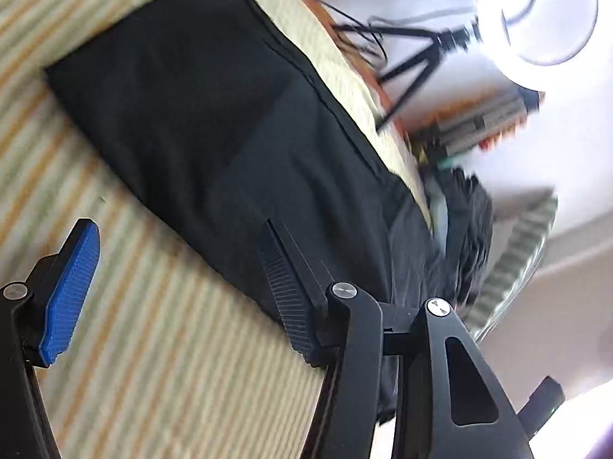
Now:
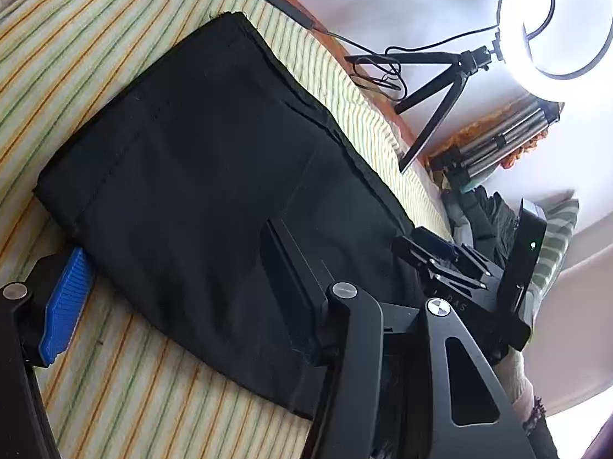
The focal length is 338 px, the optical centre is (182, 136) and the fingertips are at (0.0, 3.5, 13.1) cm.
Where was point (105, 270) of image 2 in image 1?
[100, 150]
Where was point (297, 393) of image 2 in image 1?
[268, 297]
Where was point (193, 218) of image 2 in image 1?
[184, 114]
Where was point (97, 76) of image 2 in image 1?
out of view
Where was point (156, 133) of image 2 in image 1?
[153, 48]
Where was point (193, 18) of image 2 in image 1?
out of view
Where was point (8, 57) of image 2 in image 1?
out of view
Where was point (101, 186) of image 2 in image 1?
[101, 79]
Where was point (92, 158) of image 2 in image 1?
[96, 59]
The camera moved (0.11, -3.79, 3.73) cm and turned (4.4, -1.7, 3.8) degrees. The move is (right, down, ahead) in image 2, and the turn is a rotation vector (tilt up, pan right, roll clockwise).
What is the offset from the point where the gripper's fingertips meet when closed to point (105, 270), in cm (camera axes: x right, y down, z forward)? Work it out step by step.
Match in image 1: (100, 150)
Lens distortion: too large to triangulate
Depth ~ 11.8 cm
Right of the camera ~ -2.9 cm
Down from the camera ~ 5.1 cm
Offset = (right, down, depth) - fingertips = (-2.9, 5.1, 11.8) - (0.0, 3.5, 13.1) = (-2.9, 1.6, -1.3) cm
Between the fingers? maybe
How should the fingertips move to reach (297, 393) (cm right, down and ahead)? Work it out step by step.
Match in image 1: (268, 297)
Lens distortion: too large to triangulate
Depth ~ 13.9 cm
Right of the camera ~ 6.3 cm
Down from the camera ~ 14.2 cm
Offset = (right, down, depth) - fingertips = (6.3, 14.2, 13.9) - (0.0, 3.5, 13.1) = (6.3, 10.7, 0.8) cm
Between the fingers? no
